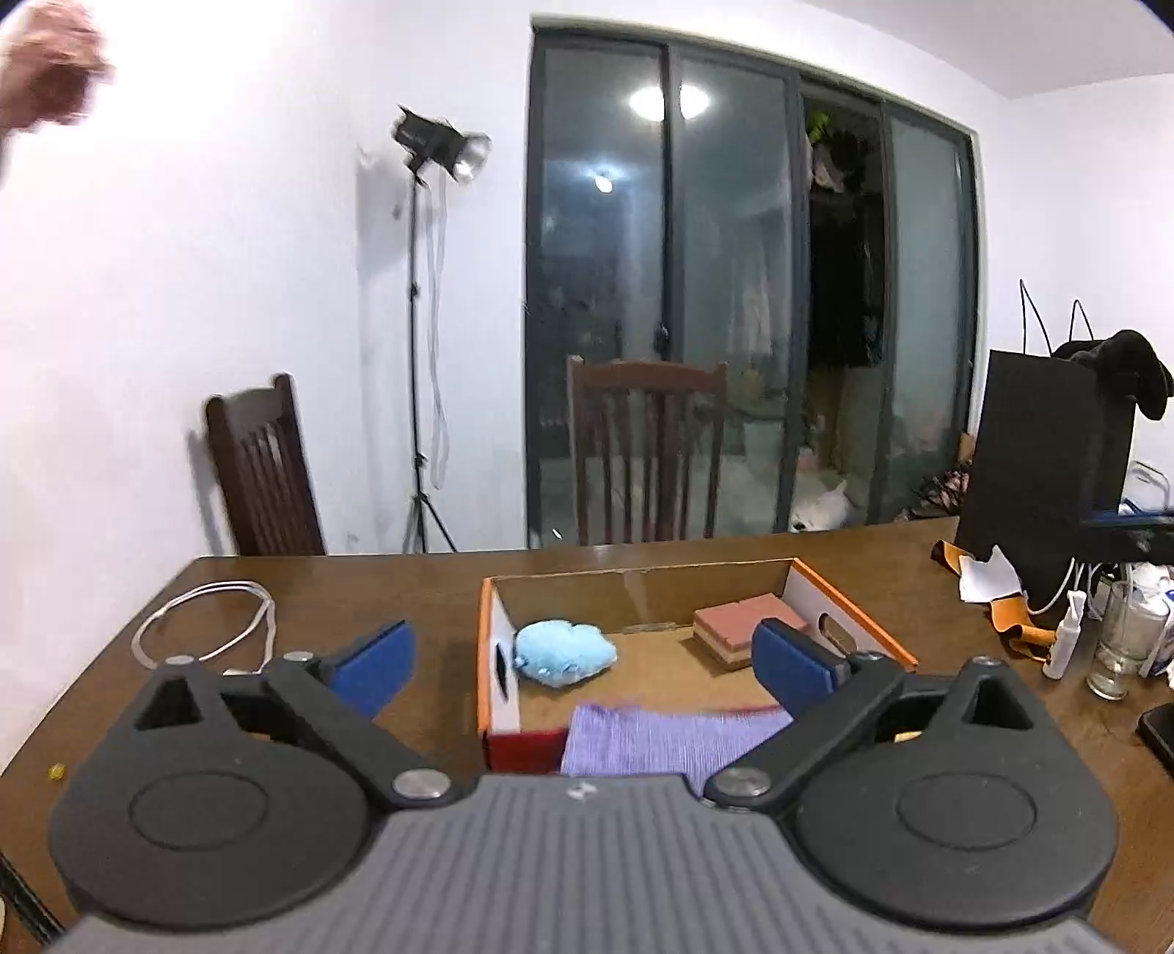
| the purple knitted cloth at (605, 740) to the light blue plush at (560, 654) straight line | 177 millimeters |
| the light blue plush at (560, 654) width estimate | 89 millimeters |
